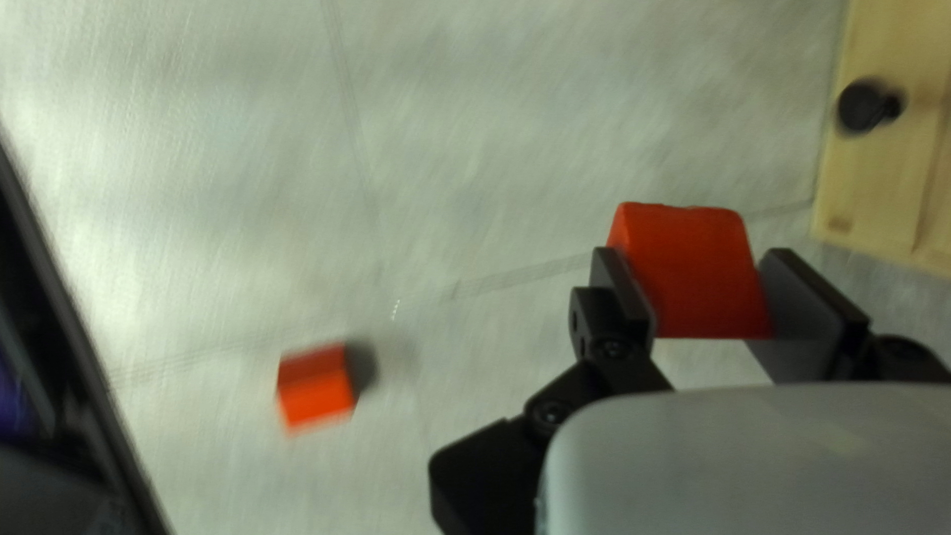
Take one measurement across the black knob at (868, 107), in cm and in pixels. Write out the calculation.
True span: about 2.9 cm
Edges: (857, 80), (877, 126)
Span in the image = sqrt((877 - 857)^2 + (126 - 80)^2) = 50 px
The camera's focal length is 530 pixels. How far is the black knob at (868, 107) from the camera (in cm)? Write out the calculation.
Depth = focal length * true span / span in the image = 530 * 2.9 / 50 = 30.7 cm
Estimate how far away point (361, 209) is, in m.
0.310
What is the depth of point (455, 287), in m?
0.335
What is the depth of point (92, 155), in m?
0.276
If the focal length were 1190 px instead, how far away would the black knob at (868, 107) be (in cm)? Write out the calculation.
Depth = focal length * true span / span in the image = 1190 * 2.9 / 50 = 69.0 cm
